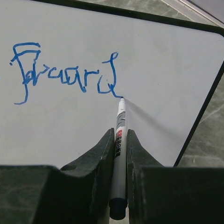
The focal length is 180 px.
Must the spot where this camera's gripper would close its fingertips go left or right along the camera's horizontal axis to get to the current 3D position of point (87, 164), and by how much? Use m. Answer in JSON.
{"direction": "left", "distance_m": 0.018}

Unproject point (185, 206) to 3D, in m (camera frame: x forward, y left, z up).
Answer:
(0.030, -0.012, -0.016)

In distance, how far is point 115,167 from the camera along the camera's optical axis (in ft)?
0.367

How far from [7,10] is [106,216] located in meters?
0.193

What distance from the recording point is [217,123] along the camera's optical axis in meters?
0.356

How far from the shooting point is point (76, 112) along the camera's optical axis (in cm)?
24.0

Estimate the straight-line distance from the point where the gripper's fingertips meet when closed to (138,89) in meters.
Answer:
0.080

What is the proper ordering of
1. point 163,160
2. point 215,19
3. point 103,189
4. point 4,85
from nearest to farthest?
point 103,189
point 4,85
point 163,160
point 215,19

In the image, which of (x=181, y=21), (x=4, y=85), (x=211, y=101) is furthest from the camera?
(x=211, y=101)

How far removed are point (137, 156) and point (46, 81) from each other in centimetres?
16.5

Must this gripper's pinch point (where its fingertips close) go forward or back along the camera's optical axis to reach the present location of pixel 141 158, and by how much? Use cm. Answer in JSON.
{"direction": "back", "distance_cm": 6.0}

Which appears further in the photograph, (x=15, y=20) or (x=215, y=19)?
(x=215, y=19)

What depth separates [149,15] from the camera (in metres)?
0.171

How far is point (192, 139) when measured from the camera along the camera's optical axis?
356 mm

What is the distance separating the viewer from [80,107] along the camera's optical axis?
23.6cm

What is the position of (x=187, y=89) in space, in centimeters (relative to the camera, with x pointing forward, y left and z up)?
(20.8, -8.8, 2.7)

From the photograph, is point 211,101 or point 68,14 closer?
point 68,14

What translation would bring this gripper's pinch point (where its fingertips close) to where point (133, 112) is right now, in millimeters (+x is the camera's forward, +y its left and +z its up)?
(81, -20, 17)

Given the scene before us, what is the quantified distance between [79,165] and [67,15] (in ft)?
0.493

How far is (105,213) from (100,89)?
0.149 meters

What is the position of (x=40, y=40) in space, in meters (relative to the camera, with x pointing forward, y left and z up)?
(0.191, 0.072, 0.072)

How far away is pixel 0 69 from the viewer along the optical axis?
8.28 inches

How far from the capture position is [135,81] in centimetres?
20.8

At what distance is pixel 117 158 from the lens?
0.387 ft

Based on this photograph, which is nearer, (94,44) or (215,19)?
(94,44)

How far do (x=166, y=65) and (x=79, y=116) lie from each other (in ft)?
0.411

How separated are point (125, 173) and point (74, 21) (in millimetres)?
147
